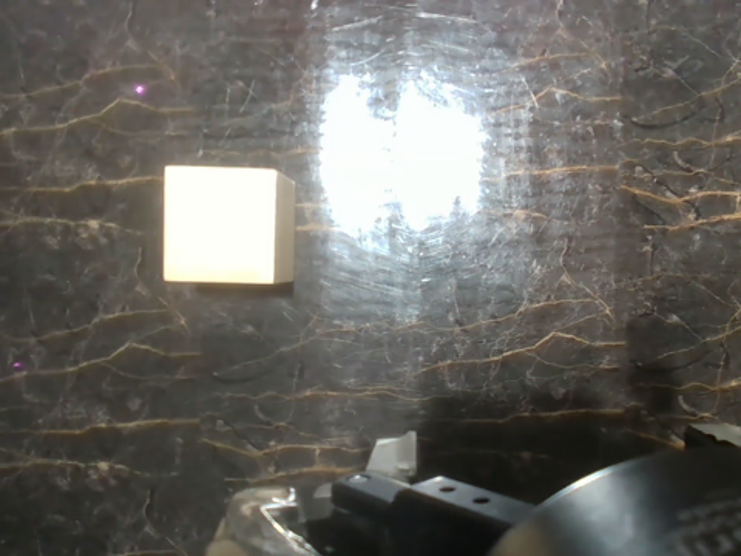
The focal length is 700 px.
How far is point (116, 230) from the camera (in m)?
0.425
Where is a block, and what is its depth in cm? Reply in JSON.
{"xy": [227, 203], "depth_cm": 36.5}
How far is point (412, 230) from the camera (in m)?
0.425
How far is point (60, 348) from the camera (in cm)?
42.8
